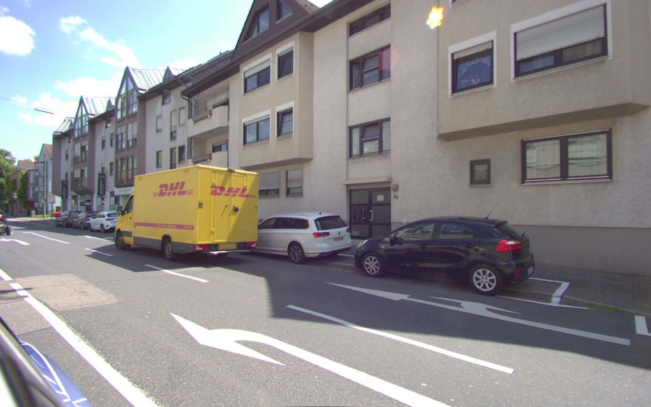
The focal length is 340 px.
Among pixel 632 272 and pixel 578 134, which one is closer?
pixel 632 272

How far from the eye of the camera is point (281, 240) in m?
10.6

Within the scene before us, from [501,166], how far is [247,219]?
762 cm

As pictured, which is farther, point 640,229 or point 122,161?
point 122,161

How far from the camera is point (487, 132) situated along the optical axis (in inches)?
392

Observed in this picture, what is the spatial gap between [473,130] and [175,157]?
71.9 ft

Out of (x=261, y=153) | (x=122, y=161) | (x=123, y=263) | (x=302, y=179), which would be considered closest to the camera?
(x=123, y=263)

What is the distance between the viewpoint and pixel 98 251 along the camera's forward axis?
12.5 metres

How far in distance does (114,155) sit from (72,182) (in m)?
15.0

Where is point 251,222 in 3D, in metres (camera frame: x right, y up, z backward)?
(-2.09, -0.59, -10.25)

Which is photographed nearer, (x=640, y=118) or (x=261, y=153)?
(x=640, y=118)

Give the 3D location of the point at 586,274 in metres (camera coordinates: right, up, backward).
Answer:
(6.43, -1.69, -8.19)

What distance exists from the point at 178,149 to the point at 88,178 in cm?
1747

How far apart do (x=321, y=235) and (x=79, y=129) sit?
39.8 meters

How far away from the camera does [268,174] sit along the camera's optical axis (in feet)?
58.3

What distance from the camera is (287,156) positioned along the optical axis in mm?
15731

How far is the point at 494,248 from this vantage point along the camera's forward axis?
6387 mm

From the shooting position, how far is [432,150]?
11393 mm

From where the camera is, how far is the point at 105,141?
34.5 meters

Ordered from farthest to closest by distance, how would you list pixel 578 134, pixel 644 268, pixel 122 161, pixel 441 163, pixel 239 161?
pixel 122 161, pixel 239 161, pixel 441 163, pixel 578 134, pixel 644 268

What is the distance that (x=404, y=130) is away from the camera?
12.1m

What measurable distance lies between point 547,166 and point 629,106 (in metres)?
2.15

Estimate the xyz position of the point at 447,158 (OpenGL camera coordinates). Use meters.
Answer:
(4.14, 1.37, -11.00)
